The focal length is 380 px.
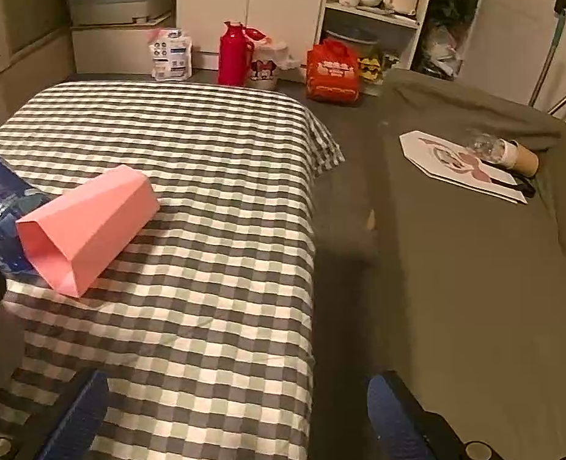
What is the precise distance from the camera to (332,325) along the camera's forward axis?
834 mm

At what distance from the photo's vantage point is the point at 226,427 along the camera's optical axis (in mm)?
191

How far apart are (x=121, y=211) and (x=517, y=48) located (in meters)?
1.690

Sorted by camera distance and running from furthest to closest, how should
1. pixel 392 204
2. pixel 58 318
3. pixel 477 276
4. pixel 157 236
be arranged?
1. pixel 392 204
2. pixel 477 276
3. pixel 157 236
4. pixel 58 318

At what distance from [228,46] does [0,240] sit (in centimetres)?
141.4

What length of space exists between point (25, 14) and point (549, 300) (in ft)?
6.950

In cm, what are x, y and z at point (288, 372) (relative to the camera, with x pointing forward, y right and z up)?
(22.4, 0.5, -8.8)

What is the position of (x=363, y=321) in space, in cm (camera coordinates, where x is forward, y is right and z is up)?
(84.9, 19.1, -21.0)

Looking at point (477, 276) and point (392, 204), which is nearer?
point (477, 276)

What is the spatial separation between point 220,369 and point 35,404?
0.123 meters

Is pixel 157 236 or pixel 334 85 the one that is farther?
pixel 334 85

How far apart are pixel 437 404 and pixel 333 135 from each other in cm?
121.2

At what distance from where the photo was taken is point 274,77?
5.383 feet

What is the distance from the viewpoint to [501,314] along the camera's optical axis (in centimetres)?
56.2

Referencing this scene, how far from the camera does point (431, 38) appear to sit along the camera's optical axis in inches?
70.37

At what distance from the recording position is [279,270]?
0.281 metres

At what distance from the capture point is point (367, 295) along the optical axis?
909 millimetres

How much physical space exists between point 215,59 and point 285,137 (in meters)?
1.604

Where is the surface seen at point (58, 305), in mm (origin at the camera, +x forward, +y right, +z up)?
(230, -159, -51)

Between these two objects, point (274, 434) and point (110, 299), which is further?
point (110, 299)

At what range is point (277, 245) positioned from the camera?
0.299 m

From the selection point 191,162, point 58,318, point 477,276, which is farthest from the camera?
point 477,276

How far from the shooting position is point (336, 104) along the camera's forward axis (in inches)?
68.23
